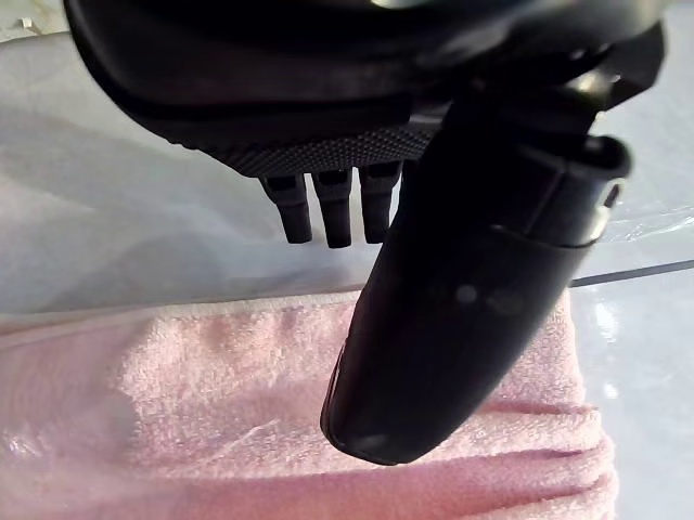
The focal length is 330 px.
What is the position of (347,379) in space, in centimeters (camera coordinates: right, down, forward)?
(-0.4, 2.5, 7.4)

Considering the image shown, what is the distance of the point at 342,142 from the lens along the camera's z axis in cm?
7.1

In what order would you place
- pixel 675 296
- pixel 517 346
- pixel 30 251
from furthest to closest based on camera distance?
pixel 675 296 > pixel 30 251 > pixel 517 346

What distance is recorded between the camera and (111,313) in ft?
0.52

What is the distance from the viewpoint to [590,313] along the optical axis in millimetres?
259

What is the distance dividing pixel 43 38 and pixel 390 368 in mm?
317

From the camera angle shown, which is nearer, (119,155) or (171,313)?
(171,313)

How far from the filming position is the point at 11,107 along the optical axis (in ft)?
0.68

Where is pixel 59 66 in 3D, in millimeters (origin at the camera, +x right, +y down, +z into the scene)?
(-203, -136, 212)

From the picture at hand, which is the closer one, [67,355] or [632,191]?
[67,355]

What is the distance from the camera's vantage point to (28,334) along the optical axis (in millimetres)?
157

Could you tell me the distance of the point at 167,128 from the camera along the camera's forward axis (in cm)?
5.3

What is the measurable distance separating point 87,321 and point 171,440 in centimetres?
7.0

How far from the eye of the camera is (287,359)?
0.568ft

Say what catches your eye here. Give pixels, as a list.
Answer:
- towel (217, 412)

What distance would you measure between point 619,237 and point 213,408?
310mm

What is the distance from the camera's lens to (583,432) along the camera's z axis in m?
0.18

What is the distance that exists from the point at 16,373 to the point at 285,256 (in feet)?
0.49
